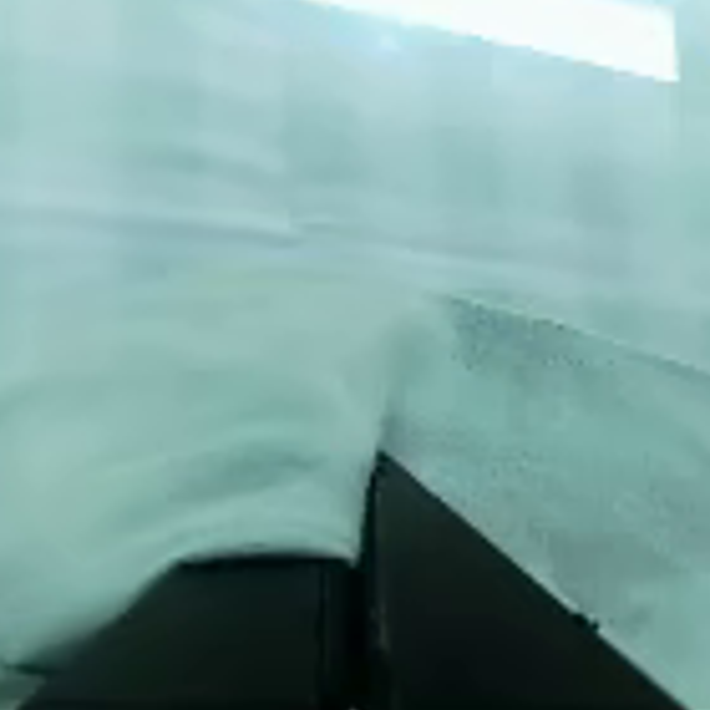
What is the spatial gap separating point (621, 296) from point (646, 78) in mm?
136

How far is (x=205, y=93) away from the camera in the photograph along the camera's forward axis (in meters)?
0.533

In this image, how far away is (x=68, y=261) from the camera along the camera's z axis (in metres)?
0.483

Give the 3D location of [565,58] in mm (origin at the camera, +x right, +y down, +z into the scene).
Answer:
(111, -157, 636)

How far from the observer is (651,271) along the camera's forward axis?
62.1 cm

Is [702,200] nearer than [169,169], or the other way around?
[169,169]

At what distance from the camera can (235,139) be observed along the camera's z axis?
534mm

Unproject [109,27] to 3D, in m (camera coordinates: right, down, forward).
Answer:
(-0.106, -0.141, 0.522)

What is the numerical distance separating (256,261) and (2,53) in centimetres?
13.4

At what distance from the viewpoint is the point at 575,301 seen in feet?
1.945

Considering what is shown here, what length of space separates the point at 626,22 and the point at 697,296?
0.521ft

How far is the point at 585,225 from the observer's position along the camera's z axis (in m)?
0.610

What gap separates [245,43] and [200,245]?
0.345 ft

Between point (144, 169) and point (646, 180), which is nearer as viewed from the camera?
point (144, 169)

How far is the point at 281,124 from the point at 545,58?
164mm

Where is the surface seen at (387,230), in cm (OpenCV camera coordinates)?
(1.5, -5.7, 55.6)

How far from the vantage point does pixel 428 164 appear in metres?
0.578

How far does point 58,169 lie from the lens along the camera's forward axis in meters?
0.492

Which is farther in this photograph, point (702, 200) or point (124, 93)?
point (702, 200)

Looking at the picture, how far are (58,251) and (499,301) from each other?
20.7 cm

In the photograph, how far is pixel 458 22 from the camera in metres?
0.610
